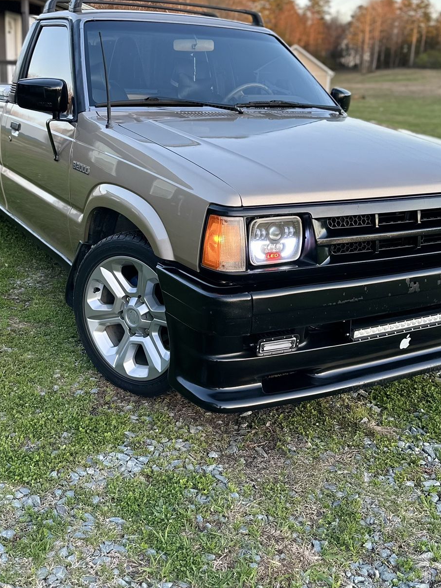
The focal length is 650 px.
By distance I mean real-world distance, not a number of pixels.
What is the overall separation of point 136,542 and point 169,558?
0.14 metres

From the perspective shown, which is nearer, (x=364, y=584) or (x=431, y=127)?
(x=364, y=584)

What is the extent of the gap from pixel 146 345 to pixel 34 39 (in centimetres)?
255

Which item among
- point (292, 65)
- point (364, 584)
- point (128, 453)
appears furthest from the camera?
point (292, 65)

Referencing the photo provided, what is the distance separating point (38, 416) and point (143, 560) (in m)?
1.02

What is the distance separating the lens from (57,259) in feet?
13.5

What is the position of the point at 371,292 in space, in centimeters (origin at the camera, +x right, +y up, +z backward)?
(61, 1, -266)

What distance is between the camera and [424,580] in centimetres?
235

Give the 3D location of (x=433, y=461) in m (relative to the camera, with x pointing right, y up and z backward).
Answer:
(0.95, -0.74, -3.02)

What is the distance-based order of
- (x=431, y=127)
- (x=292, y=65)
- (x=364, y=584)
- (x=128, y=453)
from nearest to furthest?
(x=364, y=584), (x=128, y=453), (x=292, y=65), (x=431, y=127)

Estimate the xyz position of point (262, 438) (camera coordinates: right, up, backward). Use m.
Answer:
(0.19, -0.66, -3.11)

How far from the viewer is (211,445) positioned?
302cm

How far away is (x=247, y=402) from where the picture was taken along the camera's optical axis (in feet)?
8.56

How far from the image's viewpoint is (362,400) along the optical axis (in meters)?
3.49

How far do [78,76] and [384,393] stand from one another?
243 centimetres

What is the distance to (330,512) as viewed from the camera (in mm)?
2640

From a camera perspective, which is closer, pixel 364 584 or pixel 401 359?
pixel 364 584

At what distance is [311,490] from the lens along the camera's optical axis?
9.08 ft

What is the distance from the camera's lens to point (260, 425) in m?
3.20

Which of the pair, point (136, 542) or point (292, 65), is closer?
point (136, 542)

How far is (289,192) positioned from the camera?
2488mm

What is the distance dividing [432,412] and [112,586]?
1.89 meters

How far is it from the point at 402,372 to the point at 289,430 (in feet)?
2.02
